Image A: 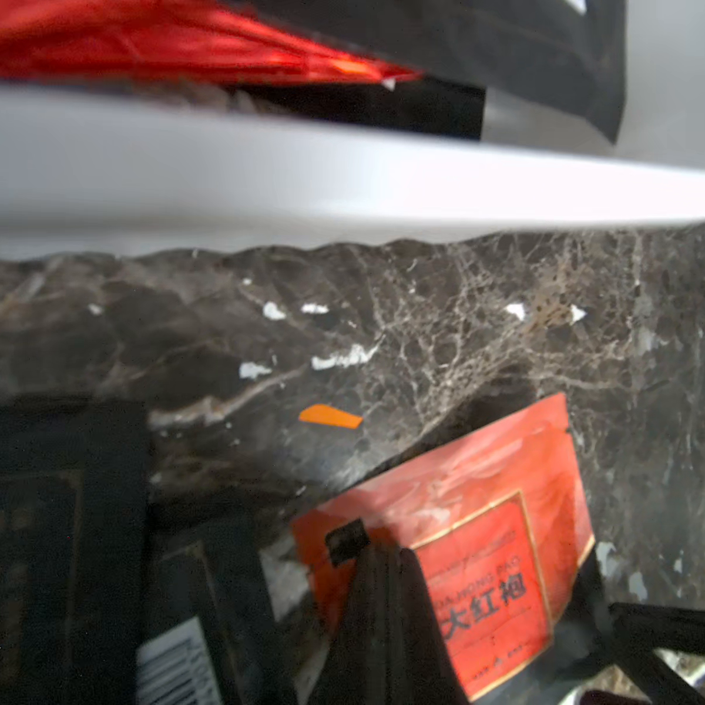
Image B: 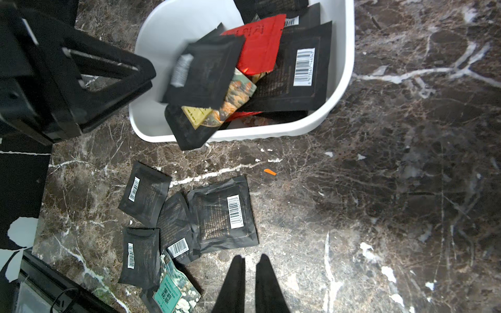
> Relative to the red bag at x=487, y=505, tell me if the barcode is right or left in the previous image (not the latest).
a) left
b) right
a
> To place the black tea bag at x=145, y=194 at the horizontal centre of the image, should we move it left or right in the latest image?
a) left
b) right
b
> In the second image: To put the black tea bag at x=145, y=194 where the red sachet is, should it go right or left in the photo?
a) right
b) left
a
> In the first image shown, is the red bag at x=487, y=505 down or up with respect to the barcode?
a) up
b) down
a
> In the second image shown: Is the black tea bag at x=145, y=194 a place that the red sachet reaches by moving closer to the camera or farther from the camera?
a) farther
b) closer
a
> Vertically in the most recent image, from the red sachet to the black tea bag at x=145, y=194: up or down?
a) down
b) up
a
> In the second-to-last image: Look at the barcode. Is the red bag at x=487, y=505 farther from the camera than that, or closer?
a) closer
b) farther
b
